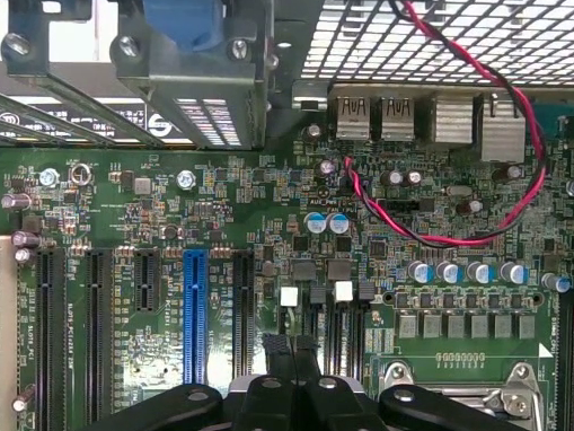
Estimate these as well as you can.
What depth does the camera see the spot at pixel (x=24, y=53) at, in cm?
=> 8.1
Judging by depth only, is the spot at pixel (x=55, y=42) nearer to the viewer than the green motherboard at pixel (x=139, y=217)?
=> Yes.
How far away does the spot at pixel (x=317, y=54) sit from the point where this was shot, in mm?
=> 131
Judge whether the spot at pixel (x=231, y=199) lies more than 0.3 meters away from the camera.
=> No.
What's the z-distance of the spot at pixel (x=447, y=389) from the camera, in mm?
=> 196
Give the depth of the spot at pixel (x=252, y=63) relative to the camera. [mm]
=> 84
